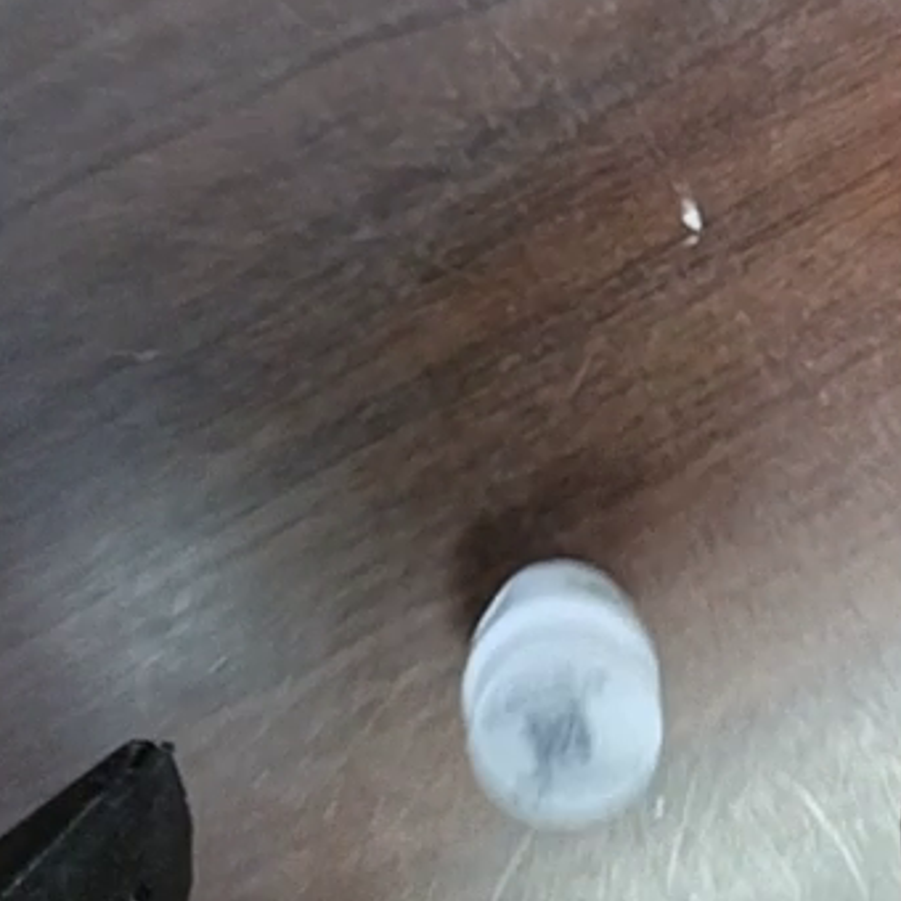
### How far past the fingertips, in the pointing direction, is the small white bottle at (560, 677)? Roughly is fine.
Still 2 centimetres.

